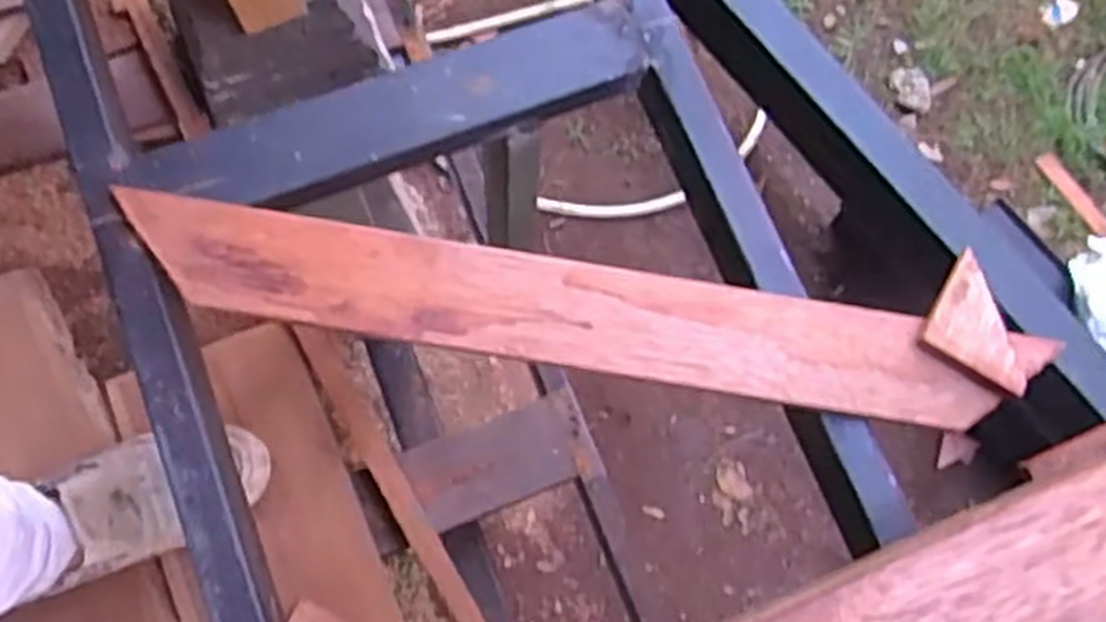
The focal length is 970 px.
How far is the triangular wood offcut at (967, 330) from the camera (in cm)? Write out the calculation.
Edge pixels: (961, 253), (1021, 396)
Physical span ≈ 9.2 cm
Apparent span = √((1021 - 961)² + (396 - 253)²) = 155 px
Distance = focal length · physical span / apparent span = 970 · 9.2 / 155 = 57.6 cm
